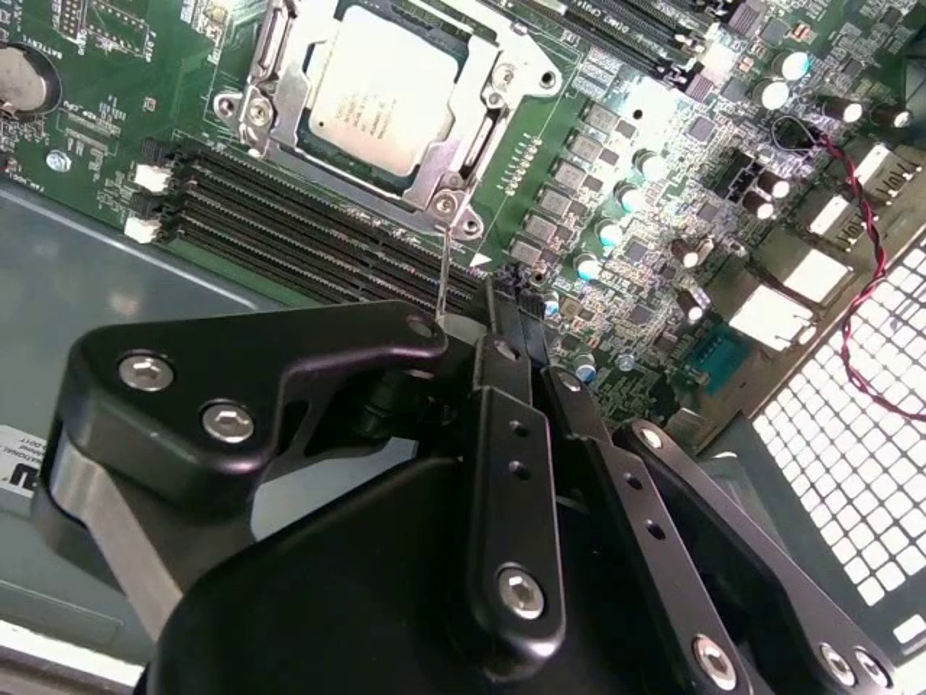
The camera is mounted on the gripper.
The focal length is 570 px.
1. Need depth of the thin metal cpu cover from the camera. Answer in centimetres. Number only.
19.4
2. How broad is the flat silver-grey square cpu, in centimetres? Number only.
4.2
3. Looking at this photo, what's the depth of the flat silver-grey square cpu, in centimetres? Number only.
18.4
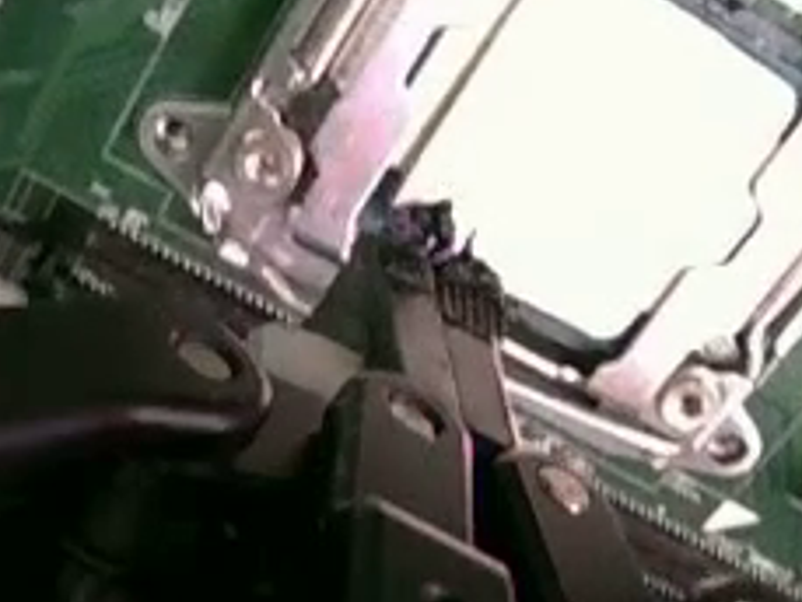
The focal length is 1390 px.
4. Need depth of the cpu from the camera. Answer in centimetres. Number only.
17.9
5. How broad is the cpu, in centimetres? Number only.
4.2
